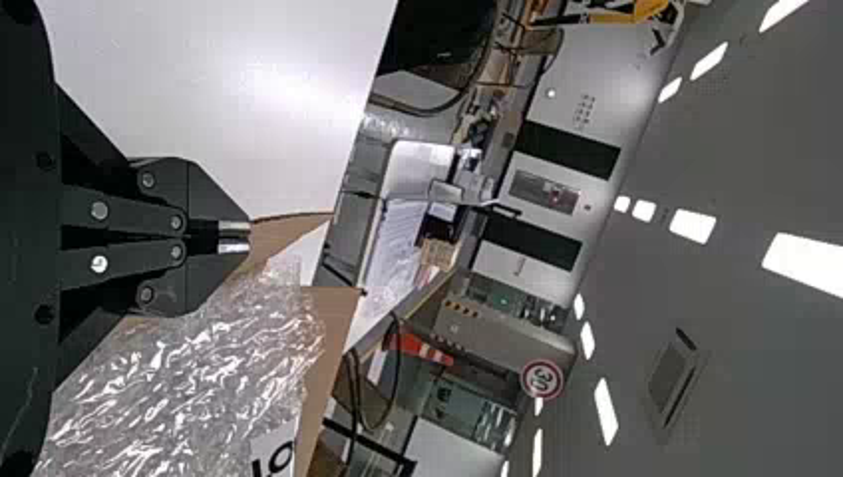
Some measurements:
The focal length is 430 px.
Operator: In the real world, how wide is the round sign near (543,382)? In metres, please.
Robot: ~0.43 meters
